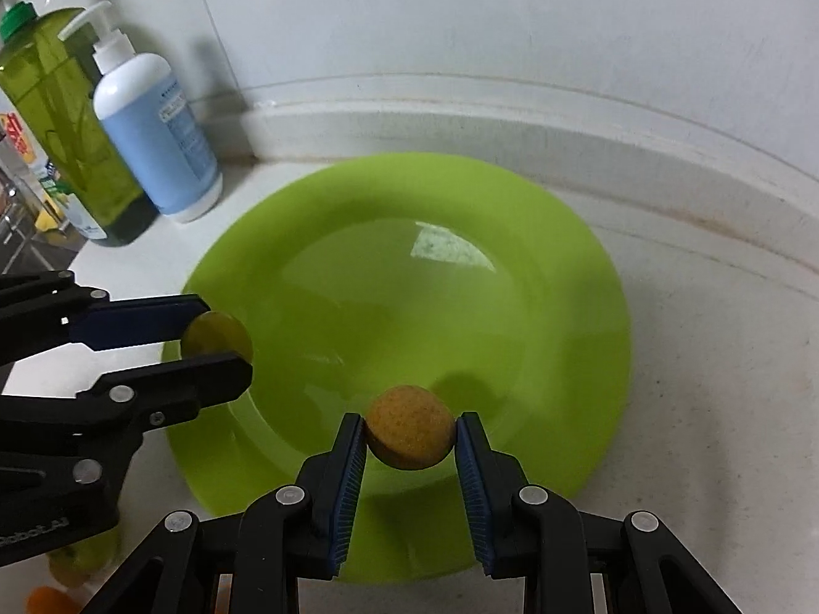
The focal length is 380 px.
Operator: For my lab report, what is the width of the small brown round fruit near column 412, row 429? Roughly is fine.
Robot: 3 cm.
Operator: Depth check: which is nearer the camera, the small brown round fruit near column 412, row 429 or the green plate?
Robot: The small brown round fruit.
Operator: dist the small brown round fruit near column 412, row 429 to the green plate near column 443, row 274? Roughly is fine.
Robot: 9 cm.
